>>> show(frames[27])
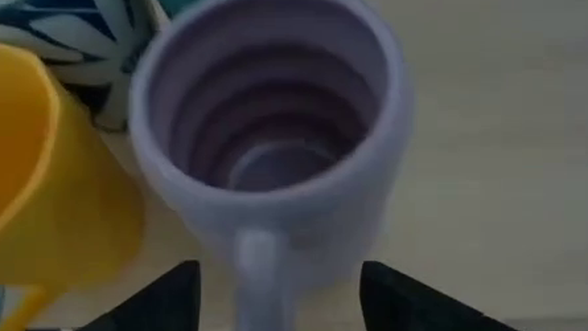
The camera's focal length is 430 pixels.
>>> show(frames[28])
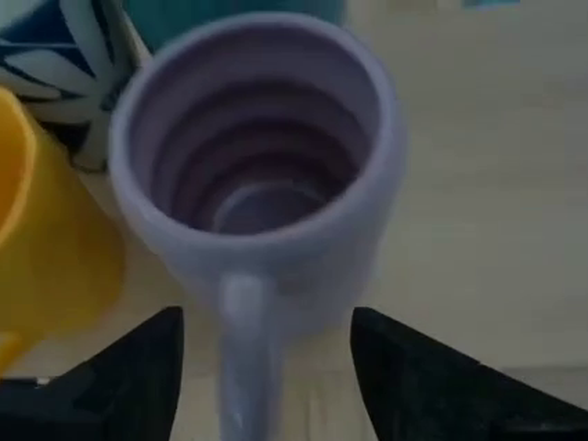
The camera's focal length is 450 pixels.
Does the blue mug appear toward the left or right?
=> left
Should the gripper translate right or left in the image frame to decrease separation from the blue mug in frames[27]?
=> left
